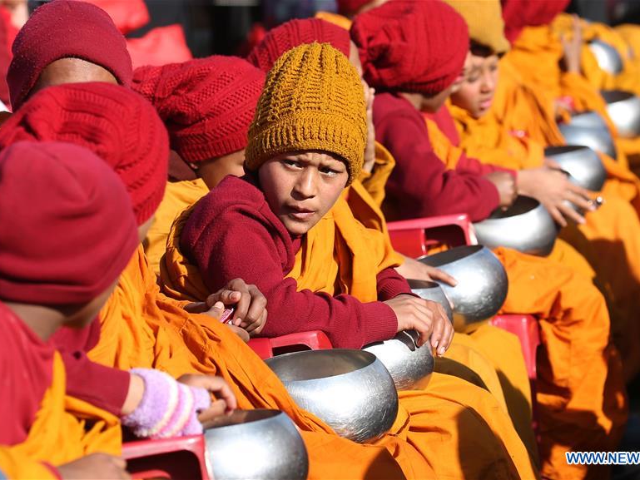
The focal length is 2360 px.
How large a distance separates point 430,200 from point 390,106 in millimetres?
444

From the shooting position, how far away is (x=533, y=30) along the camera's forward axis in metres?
14.6

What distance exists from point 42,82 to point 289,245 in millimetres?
785

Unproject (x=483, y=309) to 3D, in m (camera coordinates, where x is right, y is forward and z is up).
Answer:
(0.51, 7.38, -0.22)

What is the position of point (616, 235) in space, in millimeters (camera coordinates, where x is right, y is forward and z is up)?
(1442, 11483, 24)

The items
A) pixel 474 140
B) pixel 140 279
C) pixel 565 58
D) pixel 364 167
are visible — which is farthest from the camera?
pixel 565 58

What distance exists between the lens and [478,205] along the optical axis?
28.7 feet

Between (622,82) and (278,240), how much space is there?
1091 centimetres

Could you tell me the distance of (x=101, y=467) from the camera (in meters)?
3.73

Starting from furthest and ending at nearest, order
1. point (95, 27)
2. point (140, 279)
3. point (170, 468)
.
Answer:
1. point (95, 27)
2. point (140, 279)
3. point (170, 468)

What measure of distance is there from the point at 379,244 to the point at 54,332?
3.22m

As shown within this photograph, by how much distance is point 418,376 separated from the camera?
19.5ft

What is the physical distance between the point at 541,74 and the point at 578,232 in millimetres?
3523

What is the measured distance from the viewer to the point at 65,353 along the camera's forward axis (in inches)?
157

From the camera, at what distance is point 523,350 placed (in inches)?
334

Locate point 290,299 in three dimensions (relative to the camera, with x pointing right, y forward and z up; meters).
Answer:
(-0.07, 5.77, -0.15)

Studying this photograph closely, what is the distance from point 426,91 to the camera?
927 cm

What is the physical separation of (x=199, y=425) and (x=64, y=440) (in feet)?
1.34

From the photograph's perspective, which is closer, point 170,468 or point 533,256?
point 170,468

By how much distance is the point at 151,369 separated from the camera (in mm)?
4278

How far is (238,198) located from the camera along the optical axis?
5883 millimetres

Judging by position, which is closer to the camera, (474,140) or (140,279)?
(140,279)

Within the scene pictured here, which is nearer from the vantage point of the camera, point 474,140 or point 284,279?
point 284,279
